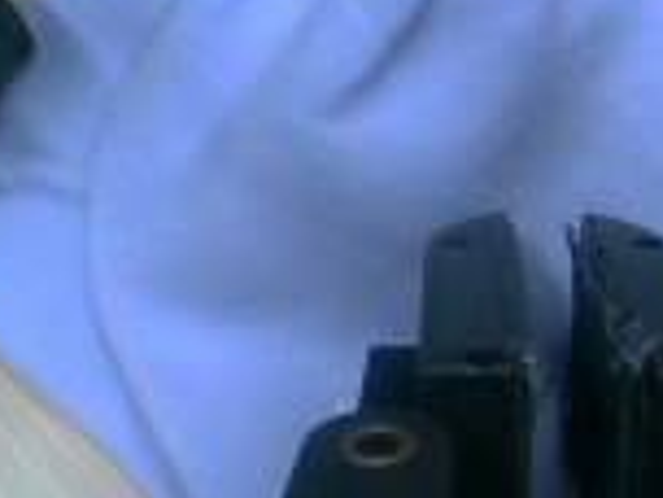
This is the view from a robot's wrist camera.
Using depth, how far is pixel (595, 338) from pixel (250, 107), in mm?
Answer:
Around 51 millimetres, point to point.
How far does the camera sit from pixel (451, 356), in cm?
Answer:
About 7.6 centimetres.
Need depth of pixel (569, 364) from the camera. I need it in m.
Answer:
Roughly 0.091 metres from the viewpoint.
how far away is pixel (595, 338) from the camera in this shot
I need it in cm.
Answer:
8.2 centimetres from the camera.
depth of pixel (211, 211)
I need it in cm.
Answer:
About 10.1 centimetres from the camera.
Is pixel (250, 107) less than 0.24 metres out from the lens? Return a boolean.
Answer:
true
